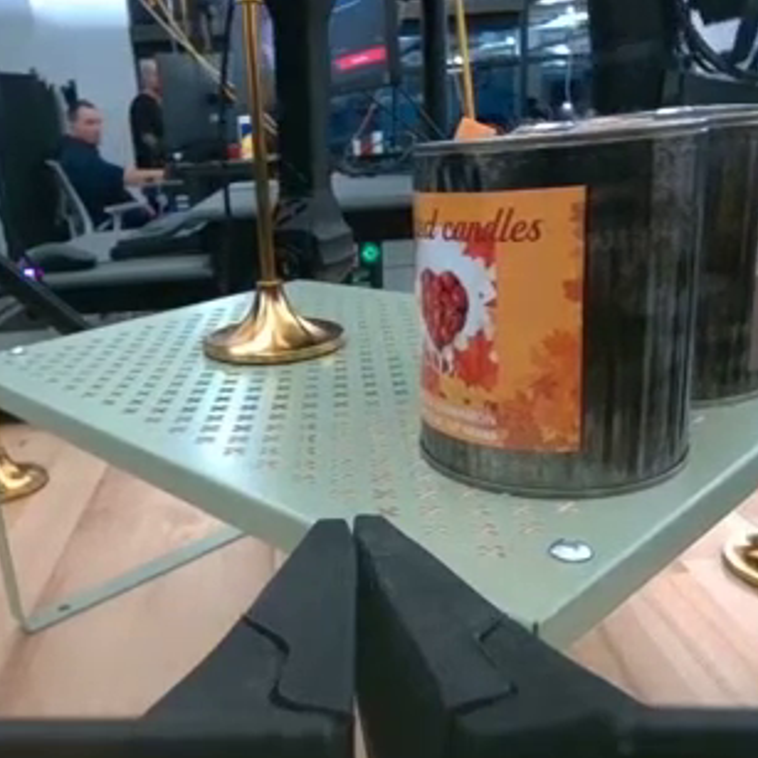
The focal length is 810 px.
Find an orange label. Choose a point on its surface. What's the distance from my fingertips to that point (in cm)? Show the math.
Where the fingertips would meet: pixel (359, 555), depth ≈ 10.9 cm
Orange label: pixel (497, 238), depth ≈ 19.2 cm
Forward = object depth − fingertip depth = 19.2 − 10.9 = 8.3 cm
Right of the fingertips ≈ 4.1 cm
Down from the fingertips ≈ -6.1 cm
Straight-line distance = √(forward² + right² + down²) = √(8.3² + 4.1² + (-6.1)²) = 11.1 cm
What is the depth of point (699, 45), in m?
0.517
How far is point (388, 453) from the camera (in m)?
0.243
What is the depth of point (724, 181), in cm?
23.4
